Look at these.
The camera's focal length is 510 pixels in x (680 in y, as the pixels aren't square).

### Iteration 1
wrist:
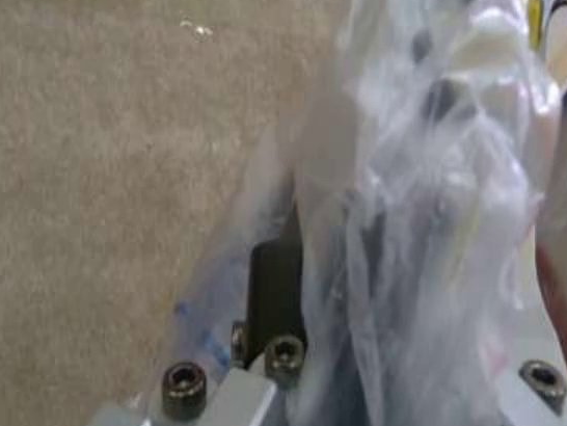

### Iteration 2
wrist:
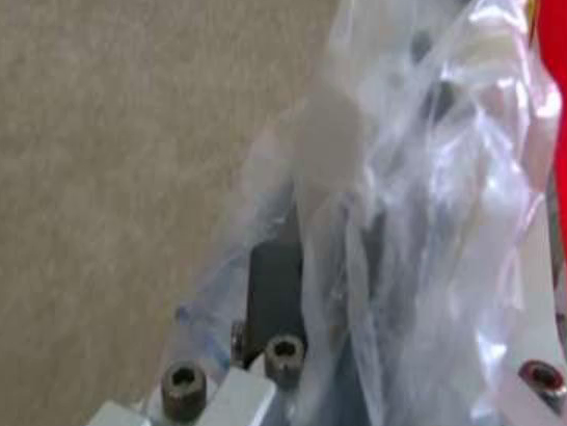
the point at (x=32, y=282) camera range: 44.2 cm
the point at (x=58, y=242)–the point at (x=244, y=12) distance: 36.5 cm
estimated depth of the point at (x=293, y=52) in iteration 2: 71.3 cm
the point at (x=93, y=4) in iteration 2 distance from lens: 60.2 cm
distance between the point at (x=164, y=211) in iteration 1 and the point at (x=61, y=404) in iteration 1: 17.0 cm
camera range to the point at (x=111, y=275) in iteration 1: 45.6 cm
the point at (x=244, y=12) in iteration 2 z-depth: 70.7 cm
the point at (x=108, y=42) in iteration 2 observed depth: 58.8 cm
